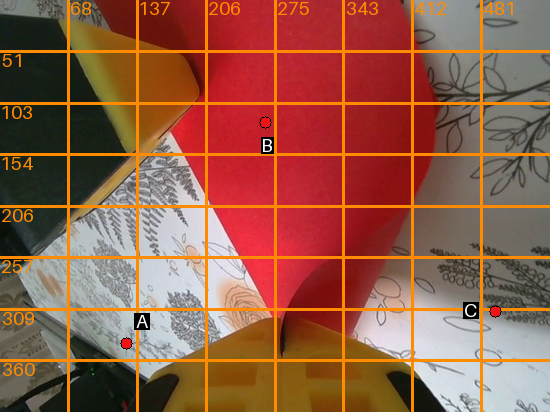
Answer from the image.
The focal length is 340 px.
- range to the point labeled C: 8.7 cm
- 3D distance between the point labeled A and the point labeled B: 27.9 cm
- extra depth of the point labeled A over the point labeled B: 19.4 cm
